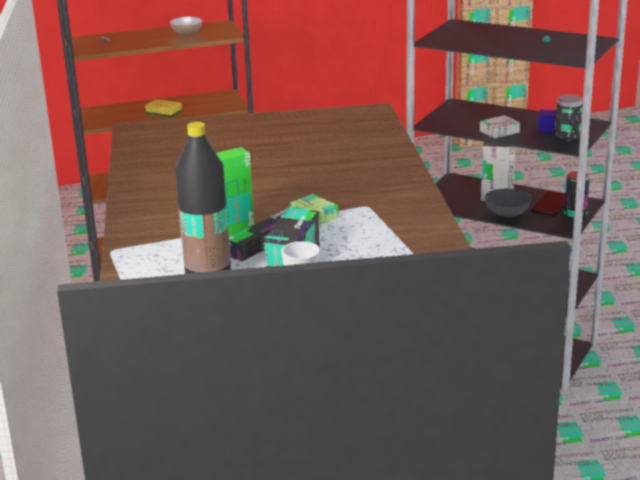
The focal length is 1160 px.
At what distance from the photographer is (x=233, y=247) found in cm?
225.8

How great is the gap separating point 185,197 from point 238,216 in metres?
0.261

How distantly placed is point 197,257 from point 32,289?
0.492 metres

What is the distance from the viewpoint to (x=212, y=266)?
2.133 metres

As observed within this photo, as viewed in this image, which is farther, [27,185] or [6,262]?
[27,185]

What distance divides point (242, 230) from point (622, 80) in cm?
360.1

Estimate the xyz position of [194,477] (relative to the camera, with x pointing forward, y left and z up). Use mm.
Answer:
(1798, 194, -367)

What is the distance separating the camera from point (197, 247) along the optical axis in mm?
2115

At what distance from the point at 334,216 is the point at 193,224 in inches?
16.11

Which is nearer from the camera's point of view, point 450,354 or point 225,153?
point 450,354

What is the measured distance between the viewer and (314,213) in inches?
88.78

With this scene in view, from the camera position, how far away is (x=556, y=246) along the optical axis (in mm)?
1707

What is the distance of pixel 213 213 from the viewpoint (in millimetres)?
2090

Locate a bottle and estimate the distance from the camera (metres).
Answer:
(202, 205), 2.077 metres

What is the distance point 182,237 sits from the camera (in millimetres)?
2131

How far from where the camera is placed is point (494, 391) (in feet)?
5.910

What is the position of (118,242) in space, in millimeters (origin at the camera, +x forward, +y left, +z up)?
(2352, 407, -5)

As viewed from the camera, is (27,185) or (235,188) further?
(27,185)
